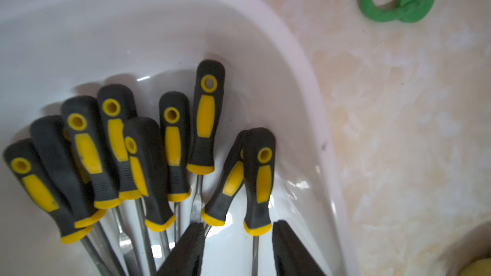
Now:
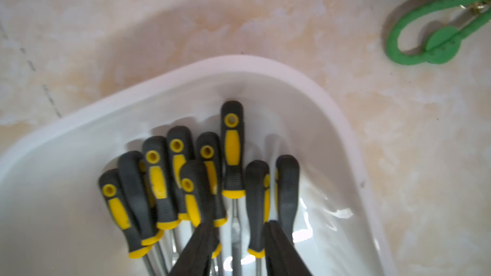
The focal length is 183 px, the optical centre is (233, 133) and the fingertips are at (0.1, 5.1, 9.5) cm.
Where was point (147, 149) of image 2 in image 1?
[68, 111]
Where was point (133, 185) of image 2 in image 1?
[56, 158]
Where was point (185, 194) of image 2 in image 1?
[129, 157]
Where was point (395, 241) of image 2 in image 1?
[352, 204]
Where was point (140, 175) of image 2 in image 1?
[64, 145]
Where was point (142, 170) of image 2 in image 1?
[67, 139]
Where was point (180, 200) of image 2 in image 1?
[121, 175]
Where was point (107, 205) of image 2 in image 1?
[22, 184]
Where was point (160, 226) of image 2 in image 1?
[98, 206]
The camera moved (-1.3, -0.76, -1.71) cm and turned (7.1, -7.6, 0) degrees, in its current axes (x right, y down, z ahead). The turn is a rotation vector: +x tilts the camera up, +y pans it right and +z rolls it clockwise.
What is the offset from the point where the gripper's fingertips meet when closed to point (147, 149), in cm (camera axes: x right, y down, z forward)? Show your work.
Match in image 1: (68, 111)
Lens distortion: small
Without the rotation = (68, 111) rotated by (-7.1, 7.6, 0) degrees = (108, 135)
Disparity in x = 108 - 147 = -39 px
Pixels from centre = 108 - 233 = -125 px
Depth = (focal length × move right - pixels from centre × move ahead) / disparity = (183 × (-1.3) - (-125) × (-1.71)) / (-39) = (-237.9 - 213.75) / (-39) = -451.65 / (-39) = 11.6 cm
Right of the camera = (x - centre x) × depth / focal length = (147 - 233) × 11.6 / 183 = -5.5 cm
Down from the camera = (y - centre y) × depth / focal length = (149 - 133) × 11.6 / 183 = 1.0 cm
Offset = (right, down, depth) - fingertips = (-5.5, 1.0, 11.6) - (0.1, 5.1, 9.5) = (-5.6, -4.1, 2.1) cm
Would the fingertips close on that exact spot? no
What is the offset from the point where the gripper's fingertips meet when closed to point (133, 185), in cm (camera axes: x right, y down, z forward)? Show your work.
Match in image 1: (56, 158)
Lens distortion: small
Without the rotation = (56, 158) rotated by (-7.1, 7.6, 0) degrees = (95, 178)
Disparity in x = 95 - 133 = -38 px
Pixels from centre = 95 - 233 = -138 px
Depth = (focal length × move right - pixels from centre × move ahead) / disparity = (183 × (-1.3) - (-138) × (-1.71)) / (-38) = (-237.9 - 235.98) / (-38) = -473.88 / (-38) = 12.5 cm
Right of the camera ≈ -6.8 cm
Down from the camera ≈ 3.3 cm
Offset = (right, down, depth) - fingertips = (-6.8, 3.3, 12.5) - (0.1, 5.1, 9.5) = (-6.9, -1.8, 3.0) cm
Would the fingertips close on that exact spot? no
